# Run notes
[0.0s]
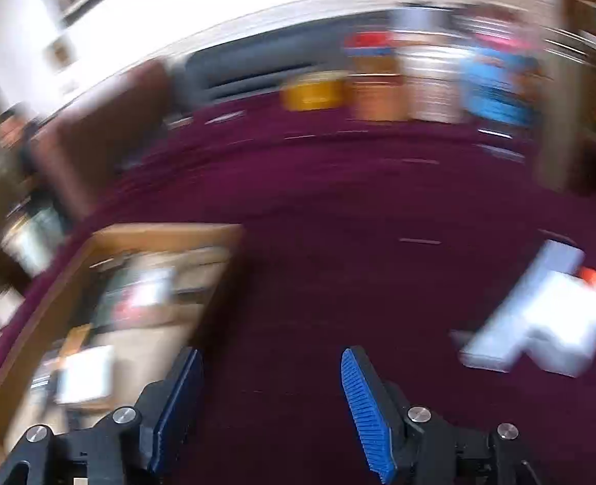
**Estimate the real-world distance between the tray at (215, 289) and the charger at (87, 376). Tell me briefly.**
Best guess: 13.0 cm.

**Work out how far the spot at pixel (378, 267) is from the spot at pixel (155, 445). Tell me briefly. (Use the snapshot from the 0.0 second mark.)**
Roughly 21.2 cm.

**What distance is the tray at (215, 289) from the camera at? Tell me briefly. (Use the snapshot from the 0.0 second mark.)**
Close to 24.3 cm.

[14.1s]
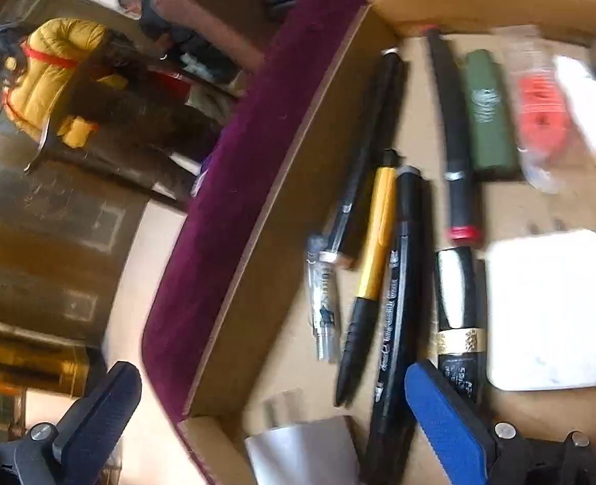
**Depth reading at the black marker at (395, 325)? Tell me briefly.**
Roughly 12.0 cm from the viewpoint.

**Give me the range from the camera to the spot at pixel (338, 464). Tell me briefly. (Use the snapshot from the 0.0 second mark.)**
The spot at pixel (338, 464) sits about 14.5 cm away.

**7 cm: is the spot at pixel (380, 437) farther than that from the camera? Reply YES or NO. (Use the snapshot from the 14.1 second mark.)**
YES

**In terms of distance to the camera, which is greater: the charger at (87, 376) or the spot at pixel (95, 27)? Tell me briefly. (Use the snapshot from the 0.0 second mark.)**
Farther: the spot at pixel (95, 27)

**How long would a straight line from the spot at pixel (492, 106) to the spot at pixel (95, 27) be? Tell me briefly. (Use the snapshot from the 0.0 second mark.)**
The distance is about 229.7 cm.

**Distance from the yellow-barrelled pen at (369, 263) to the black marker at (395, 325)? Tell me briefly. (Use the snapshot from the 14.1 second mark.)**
approx 3.3 cm

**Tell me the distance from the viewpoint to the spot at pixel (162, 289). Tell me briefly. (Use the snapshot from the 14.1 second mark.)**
28.6 cm.

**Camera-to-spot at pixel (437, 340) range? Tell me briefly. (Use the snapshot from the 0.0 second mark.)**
Roughly 18.8 cm from the viewpoint.

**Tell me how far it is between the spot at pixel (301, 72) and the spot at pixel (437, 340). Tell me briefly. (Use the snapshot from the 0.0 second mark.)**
roughly 140.4 cm

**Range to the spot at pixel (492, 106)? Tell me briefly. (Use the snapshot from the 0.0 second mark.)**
Approximately 33.8 cm.

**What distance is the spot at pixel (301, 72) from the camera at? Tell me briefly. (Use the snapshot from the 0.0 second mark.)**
131.0 cm from the camera.

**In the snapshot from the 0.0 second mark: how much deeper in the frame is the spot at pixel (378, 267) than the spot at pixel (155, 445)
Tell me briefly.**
About 18.5 cm further away.

